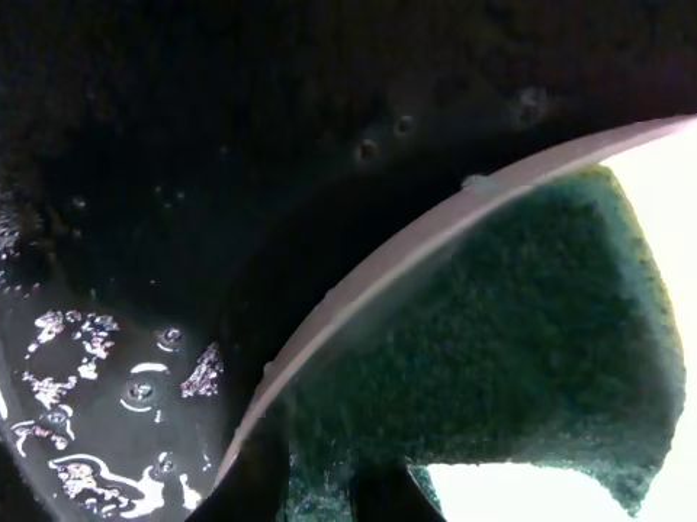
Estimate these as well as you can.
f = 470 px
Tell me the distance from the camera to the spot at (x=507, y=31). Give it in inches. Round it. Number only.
3
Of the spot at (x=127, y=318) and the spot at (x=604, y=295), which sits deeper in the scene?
spot at (x=604, y=295)
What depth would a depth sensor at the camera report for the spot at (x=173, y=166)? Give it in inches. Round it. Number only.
3
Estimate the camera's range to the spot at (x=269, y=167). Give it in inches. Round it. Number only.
3
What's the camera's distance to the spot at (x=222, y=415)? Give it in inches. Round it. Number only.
4
